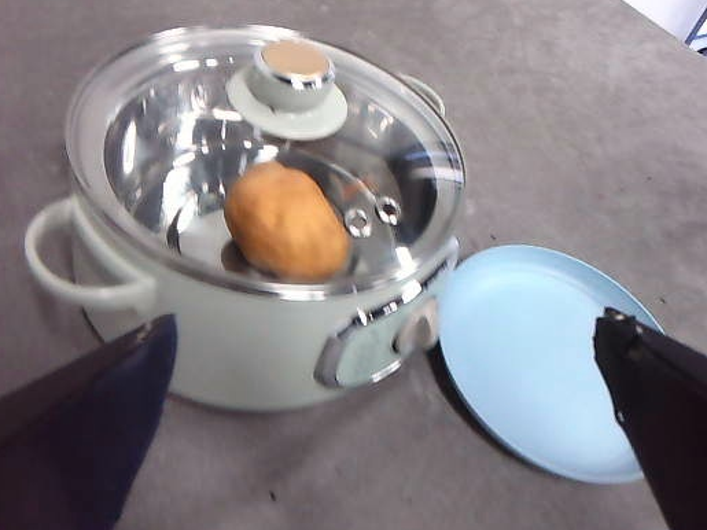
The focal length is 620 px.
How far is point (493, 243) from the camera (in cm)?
57.4
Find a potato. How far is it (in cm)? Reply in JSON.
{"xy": [283, 224], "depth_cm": 38.2}
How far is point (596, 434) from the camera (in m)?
0.45
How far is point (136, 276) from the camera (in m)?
0.31
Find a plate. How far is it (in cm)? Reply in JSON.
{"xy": [520, 306], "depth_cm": 51.9}
